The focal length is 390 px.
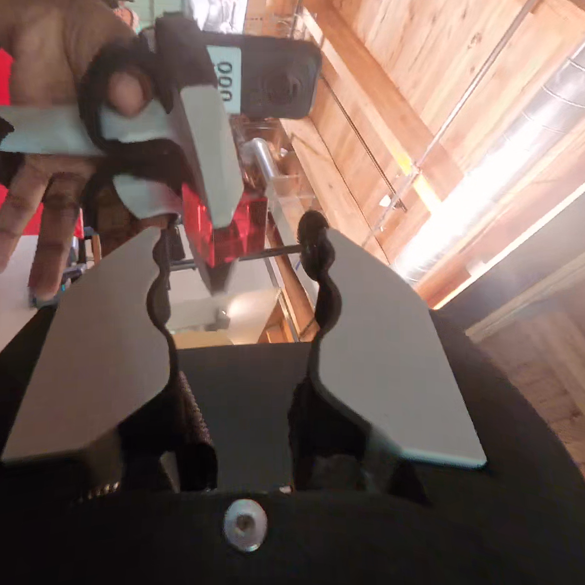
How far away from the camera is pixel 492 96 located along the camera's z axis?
9.205ft

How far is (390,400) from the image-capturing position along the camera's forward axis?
0.07 m

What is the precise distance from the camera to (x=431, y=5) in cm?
308.3

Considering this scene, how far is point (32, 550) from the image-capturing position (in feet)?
0.15

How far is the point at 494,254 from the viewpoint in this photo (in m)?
2.81

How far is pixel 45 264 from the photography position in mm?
172

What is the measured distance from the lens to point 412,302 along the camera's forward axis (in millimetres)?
99

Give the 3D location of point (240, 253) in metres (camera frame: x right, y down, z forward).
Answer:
(-0.021, -0.016, 0.145)

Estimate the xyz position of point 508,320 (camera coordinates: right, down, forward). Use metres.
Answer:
(1.455, 0.154, 2.936)

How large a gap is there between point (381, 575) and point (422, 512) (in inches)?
0.40

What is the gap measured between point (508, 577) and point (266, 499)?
0.03 m

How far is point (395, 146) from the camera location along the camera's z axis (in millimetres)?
3222

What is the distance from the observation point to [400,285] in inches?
4.08

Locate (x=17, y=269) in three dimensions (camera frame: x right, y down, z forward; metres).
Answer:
(-0.447, -0.041, 0.577)
